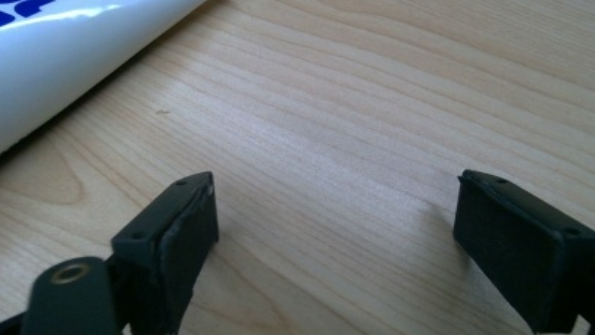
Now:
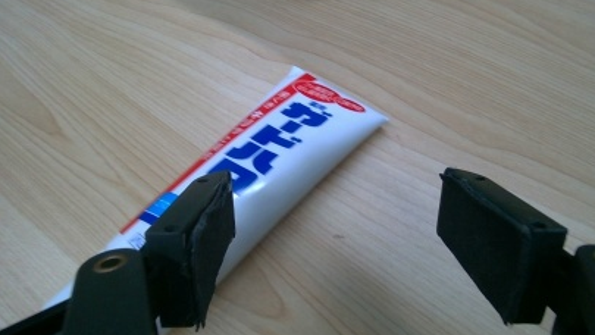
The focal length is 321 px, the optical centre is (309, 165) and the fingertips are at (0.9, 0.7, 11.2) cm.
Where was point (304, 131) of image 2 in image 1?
out of view
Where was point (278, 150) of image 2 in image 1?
out of view
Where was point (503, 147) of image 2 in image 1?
[370, 11]
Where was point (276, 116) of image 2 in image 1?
out of view
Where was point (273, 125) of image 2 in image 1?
out of view
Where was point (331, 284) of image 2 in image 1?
[146, 163]
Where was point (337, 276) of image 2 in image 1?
[154, 155]
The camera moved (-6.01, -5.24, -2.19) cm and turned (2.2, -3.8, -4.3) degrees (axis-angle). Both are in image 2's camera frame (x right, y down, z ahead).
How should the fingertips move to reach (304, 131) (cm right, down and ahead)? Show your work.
Same point in image 1: out of view, so can't triangulate
Estimated depth ≈ 14.6 cm
Right of the camera = (x − centre x) × depth / focal length = (304 − 309) × 14.6 / 321 = -0.2 cm
Down from the camera = (y − centre y) × depth / focal length = (131 − 165) × 14.6 / 321 = -1.5 cm
Offset = (right, down, depth) − fingertips = (-0.2, -1.5, 14.6) − (0.9, 0.7, 11.2) = (-1.1, -2.2, 3.4) cm
Is that point where the fingertips would close? no
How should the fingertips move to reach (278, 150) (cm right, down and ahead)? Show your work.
Same point in image 1: out of view, so can't triangulate
Estimated depth ≈ 13.6 cm
Right of the camera = (x − centre x) × depth / focal length = (278 − 309) × 13.6 / 321 = -1.3 cm
Down from the camera = (y − centre y) × depth / focal length = (150 − 165) × 13.6 / 321 = -0.6 cm
Offset = (right, down, depth) − fingertips = (-1.3, -0.6, 13.6) − (0.9, 0.7, 11.2) = (-2.2, -1.3, 2.4) cm
Is that point where the fingertips would close? no
